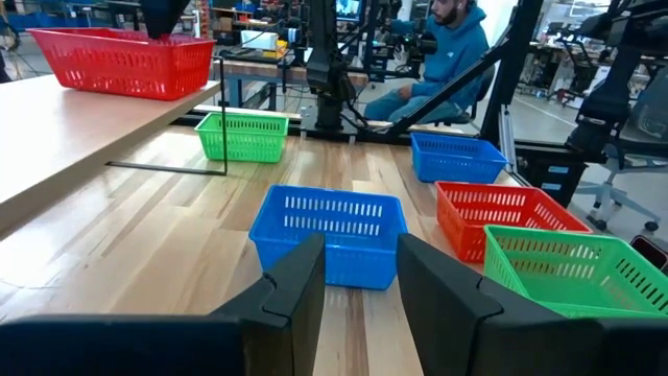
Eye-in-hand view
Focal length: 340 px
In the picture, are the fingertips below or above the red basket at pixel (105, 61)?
In the picture, the fingertips are below the red basket at pixel (105, 61).
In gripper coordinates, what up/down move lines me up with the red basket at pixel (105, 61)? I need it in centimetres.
The gripper's vertical error to the red basket at pixel (105, 61), expressed in its own frame, is 6.4 cm up.
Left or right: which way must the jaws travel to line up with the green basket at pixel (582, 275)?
Right for the green basket at pixel (582, 275).
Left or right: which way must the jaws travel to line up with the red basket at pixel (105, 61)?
Left for the red basket at pixel (105, 61).
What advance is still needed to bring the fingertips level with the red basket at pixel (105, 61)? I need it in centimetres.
28.4 cm forward.
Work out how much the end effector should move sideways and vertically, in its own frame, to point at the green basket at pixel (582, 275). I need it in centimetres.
The gripper should go 26.9 cm right and 16.4 cm down.
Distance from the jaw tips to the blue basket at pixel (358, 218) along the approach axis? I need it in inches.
Roughly 11.2 in.
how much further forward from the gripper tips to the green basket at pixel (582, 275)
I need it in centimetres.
22.9 cm in the pointing direction.
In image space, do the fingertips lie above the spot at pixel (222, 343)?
Yes.
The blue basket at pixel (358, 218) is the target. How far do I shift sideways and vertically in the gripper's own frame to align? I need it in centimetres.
The alignment correction needed for the blue basket at pixel (358, 218) in the gripper frame is 1.6 cm right and 12.0 cm down.
